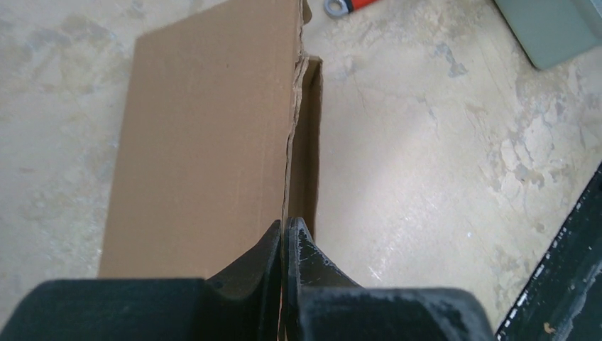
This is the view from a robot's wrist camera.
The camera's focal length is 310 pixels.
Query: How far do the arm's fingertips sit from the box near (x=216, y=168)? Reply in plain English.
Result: 0.092 m, roughly.
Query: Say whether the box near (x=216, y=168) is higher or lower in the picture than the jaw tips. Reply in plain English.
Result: In the picture, the box near (x=216, y=168) appears higher than the jaw tips.
